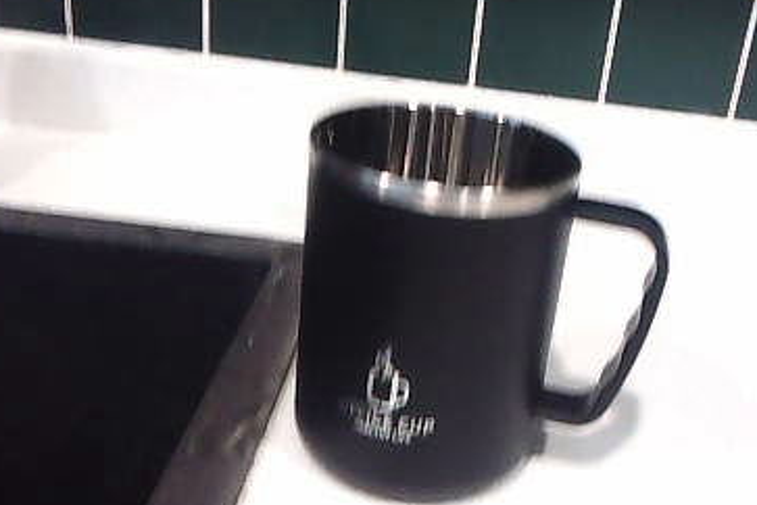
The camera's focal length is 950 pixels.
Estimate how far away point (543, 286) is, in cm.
28.3
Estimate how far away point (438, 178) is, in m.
0.328
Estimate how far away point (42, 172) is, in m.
0.507
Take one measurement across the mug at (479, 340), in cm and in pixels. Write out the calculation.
True size ≈ 12.3 cm
Edges: (470, 491), (494, 118)
Size in the image = √((494 − 470)² + (491 − 118)²) = 374 px
